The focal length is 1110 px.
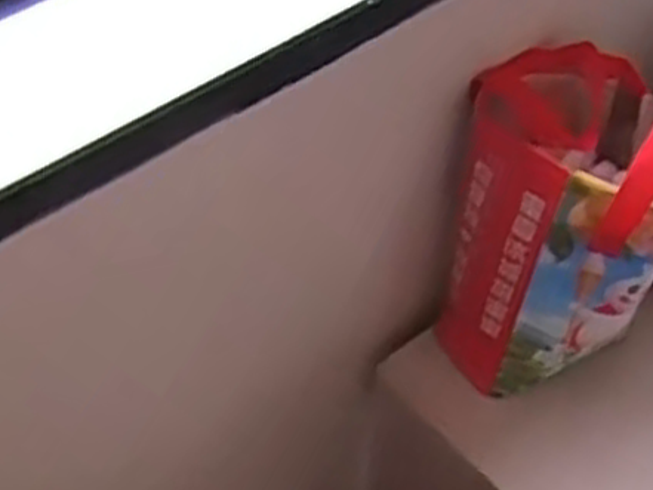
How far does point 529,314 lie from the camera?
0.894 metres

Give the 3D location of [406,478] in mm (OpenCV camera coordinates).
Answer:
(78, 228, 1087)

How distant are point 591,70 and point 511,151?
0.391 feet

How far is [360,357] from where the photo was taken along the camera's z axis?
1.073m

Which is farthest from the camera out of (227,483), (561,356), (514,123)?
(227,483)

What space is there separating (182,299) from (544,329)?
35.6 centimetres

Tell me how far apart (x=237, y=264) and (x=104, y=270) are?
0.129 m

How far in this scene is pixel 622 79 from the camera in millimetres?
867

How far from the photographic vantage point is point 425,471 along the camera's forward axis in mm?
1019

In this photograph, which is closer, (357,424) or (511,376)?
(511,376)

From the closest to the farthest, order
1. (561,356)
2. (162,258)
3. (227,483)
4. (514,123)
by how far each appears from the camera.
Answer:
1. (514,123)
2. (561,356)
3. (162,258)
4. (227,483)

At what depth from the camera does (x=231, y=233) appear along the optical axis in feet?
3.320

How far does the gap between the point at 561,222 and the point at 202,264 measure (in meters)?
0.372

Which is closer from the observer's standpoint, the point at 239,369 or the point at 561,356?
the point at 561,356

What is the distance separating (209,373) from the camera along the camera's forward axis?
1115 mm

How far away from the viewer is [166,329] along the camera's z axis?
3.558 feet

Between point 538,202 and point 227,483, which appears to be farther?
point 227,483

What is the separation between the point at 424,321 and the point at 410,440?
0.111 meters

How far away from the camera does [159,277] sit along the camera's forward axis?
1.057m

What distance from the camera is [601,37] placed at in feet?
3.578

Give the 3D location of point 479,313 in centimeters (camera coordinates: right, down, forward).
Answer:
(12.8, 5.7, 93.0)

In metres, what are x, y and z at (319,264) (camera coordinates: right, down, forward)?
(-0.007, 0.018, 1.017)

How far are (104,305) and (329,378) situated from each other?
22.9cm
